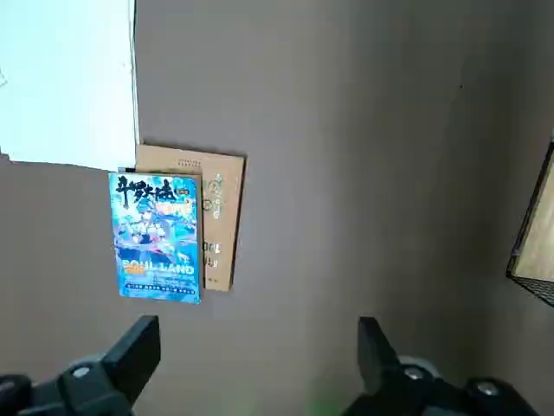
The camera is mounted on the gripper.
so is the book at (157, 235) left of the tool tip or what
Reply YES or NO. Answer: YES
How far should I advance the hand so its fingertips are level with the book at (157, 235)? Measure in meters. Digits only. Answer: 0.378
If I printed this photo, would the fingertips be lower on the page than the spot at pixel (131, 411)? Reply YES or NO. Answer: NO
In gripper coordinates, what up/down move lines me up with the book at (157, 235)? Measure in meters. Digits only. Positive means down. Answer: 0.034
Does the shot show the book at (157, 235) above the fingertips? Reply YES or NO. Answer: YES
